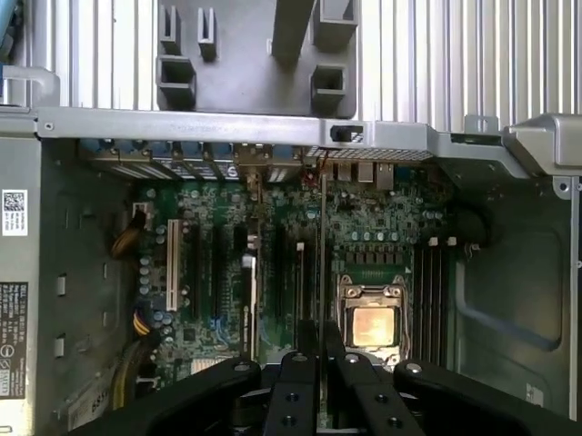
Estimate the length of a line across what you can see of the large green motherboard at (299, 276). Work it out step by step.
Real size ≈ 27.5 cm
Edges: (137, 285), (411, 270)
Size in the image = √((411 − 137)² + (285 − 270)²) = 274 px
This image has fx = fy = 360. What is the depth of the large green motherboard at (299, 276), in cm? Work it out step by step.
Depth = focal length × real size ÷ size in the image = 360 × 27.5 ÷ 274 = 36.1 cm
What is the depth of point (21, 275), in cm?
19.4
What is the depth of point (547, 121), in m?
0.235
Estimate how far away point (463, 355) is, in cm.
36.7
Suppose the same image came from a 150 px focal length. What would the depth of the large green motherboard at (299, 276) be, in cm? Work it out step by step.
Depth = focal length × real size ÷ size in the image = 150 × 27.5 ÷ 274 = 15.1 cm
